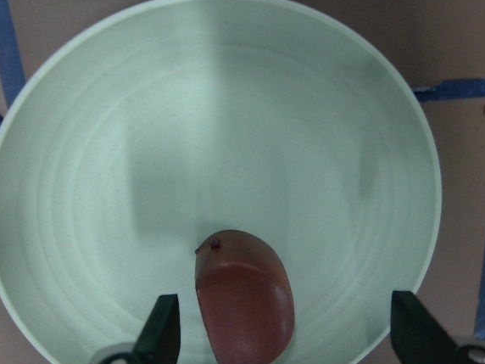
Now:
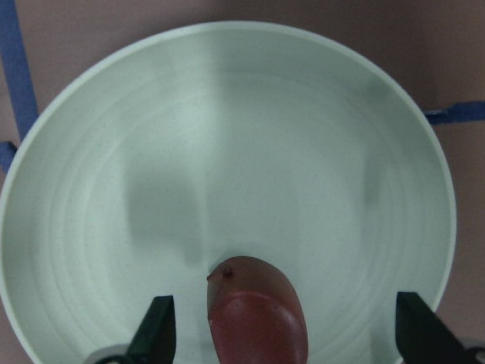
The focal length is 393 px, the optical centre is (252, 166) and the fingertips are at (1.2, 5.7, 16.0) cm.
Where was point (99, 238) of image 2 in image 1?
[88, 210]
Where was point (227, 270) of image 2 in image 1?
[215, 242]
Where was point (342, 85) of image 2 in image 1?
[334, 61]
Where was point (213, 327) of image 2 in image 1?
[200, 297]
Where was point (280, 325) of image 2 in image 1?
[267, 296]
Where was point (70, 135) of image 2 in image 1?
[57, 105]
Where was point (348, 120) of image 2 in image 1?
[339, 97]
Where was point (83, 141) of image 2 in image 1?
[70, 112]
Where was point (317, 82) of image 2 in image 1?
[309, 58]
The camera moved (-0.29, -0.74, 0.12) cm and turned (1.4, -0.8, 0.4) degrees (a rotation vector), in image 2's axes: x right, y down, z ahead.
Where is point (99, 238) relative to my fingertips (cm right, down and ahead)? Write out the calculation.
Match in image 1: (88, 210)
Lens distortion: small
Corrected for the turn = (88, 210) rotated by (-1.4, 0.8, -0.4) degrees = (94, 221)
Shift in y = 221 − 238 = -17 px
Pixels from centre = 221 − 166 = 55 px
Depth = (focal length × move down − pixels from centre × move ahead) ÷ shift = (393 × (-0.74) − 55 × 0.12) ÷ (-17) = (-290.82 − 6.6) ÷ (-17) = -297.42 ÷ (-17) = 17.5 cm
Right of the camera = (x − centre x) × depth ÷ focal length = (99 − 252) × 17.5 ÷ 393 = -6.8 cm
Down from the camera = (y − centre y) × depth ÷ focal length = (238 − 166) × 17.5 ÷ 393 = 3.2 cm
From the fingertips = (right, down, depth) − fingertips = (-6.8, 3.2, 17.5) − (1.2, 5.7, 16.0) = (-8.0, -2.5, 1.5) cm
Between the fingers? no
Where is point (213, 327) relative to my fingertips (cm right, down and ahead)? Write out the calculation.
Match in image 1: (200, 297)
Lens distortion: small
Corrected for the turn = (200, 297) rotated by (-1.4, 0.8, -0.4) degrees = (206, 308)
Shift in y = 308 − 327 = -19 px
Pixels from centre = 308 − 166 = 142 px
Depth = (focal length × move down − pixels from centre × move ahead) ÷ shift = (393 × (-0.74) − 142 × 0.12) ÷ (-19) = (-290.82 − 17.04) ÷ (-19) = -307.86 ÷ (-19) = 16.2 cm
Right of the camera = (x − centre x) × depth ÷ focal length = (213 − 252) × 16.2 ÷ 393 = -1.6 cm
Down from the camera = (y − centre y) × depth ÷ focal length = (327 − 166) × 16.2 ÷ 393 = 6.6 cm
From the fingertips = (right, down, depth) − fingertips = (-1.6, 6.6, 16.2) − (1.2, 5.7, 16.0) = (-2.8, 0.9, 0.2) cm
Between the fingers? maybe
